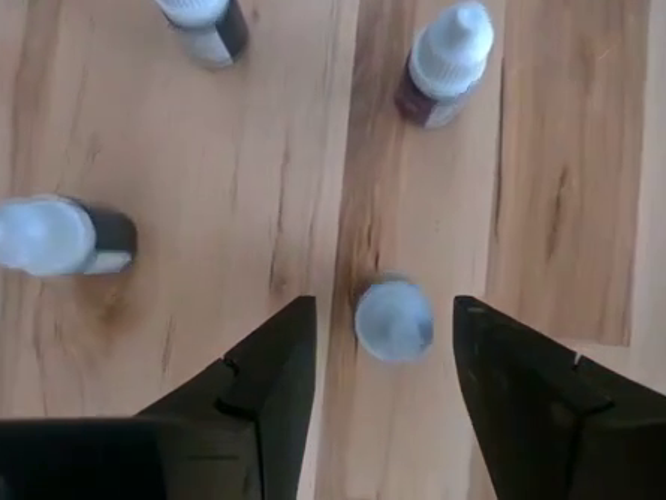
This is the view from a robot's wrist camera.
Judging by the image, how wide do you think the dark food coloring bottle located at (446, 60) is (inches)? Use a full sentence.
The real-world width of the dark food coloring bottle located at (446, 60) is close to 0.7 inches.
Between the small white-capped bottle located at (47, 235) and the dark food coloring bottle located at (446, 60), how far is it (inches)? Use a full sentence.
A straight line from the dark food coloring bottle located at (446, 60) to the small white-capped bottle located at (47, 235) would be 3.6 inches long.
